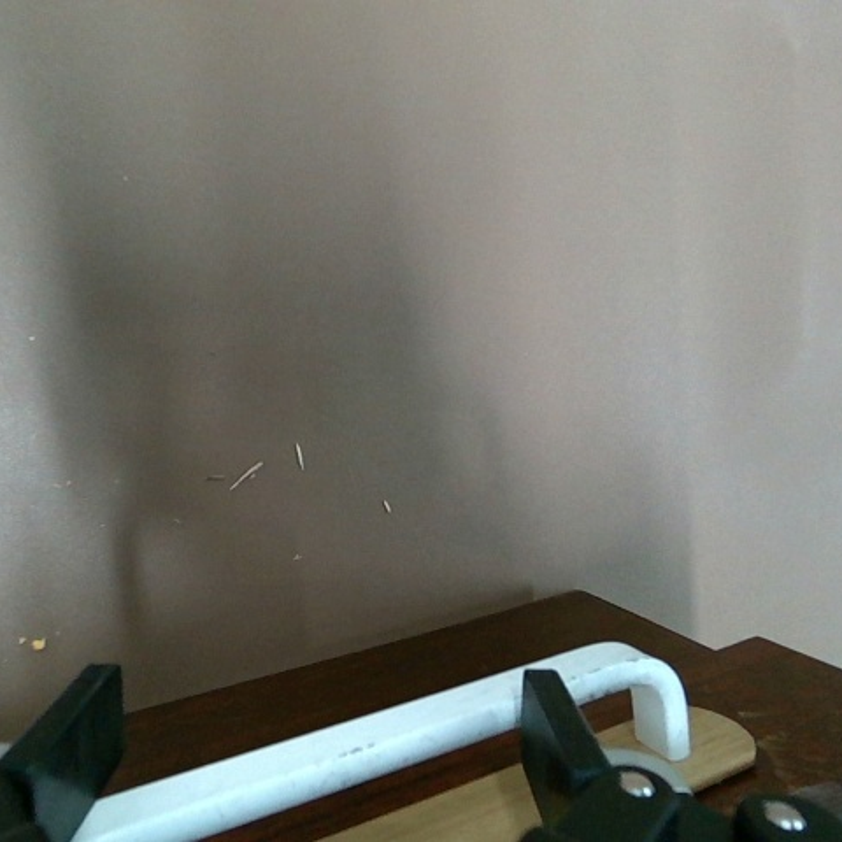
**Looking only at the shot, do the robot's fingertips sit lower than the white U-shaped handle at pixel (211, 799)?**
No.

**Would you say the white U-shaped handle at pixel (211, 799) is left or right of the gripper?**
The white U-shaped handle at pixel (211, 799)? left.

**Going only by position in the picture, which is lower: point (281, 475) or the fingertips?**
The fingertips are lower in the picture.

